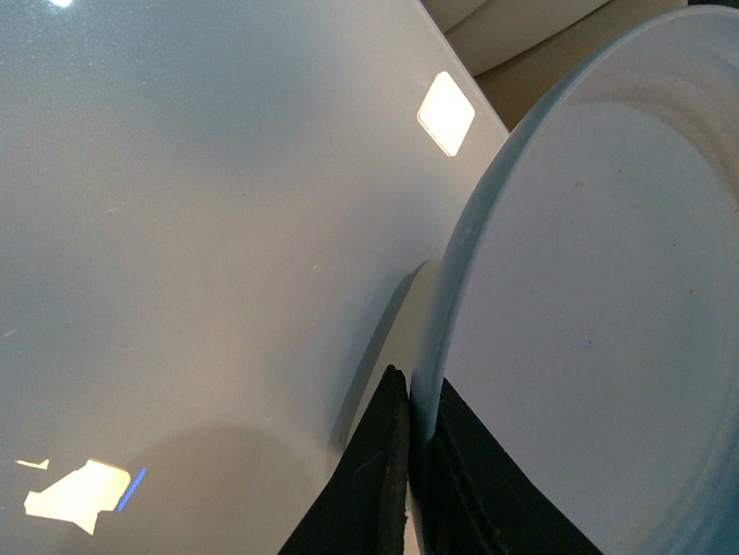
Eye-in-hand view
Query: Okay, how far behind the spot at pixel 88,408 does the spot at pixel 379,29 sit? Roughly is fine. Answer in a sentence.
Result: Subtracting the depth of the spot at pixel 88,408 from that of the spot at pixel 379,29 gives 7 inches.
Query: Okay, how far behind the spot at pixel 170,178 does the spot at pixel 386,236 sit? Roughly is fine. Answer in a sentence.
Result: Subtracting the depth of the spot at pixel 170,178 from that of the spot at pixel 386,236 gives 5 inches.
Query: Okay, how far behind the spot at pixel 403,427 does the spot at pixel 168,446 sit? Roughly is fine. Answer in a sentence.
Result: Subtracting the depth of the spot at pixel 403,427 from that of the spot at pixel 168,446 gives 11 inches.
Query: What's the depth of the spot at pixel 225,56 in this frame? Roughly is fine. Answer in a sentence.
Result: The spot at pixel 225,56 lies at roughly 15 inches from the camera.
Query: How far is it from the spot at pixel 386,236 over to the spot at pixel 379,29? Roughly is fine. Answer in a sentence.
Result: From the spot at pixel 386,236 to the spot at pixel 379,29 it is 9 inches.
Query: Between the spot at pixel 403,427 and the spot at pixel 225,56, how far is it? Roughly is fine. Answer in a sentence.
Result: The straight-line distance between the spot at pixel 225,56 and the spot at pixel 403,427 is 16 inches.
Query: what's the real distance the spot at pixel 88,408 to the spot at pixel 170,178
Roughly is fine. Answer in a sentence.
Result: The vector from the spot at pixel 88,408 to the spot at pixel 170,178 has a length of 7 inches.
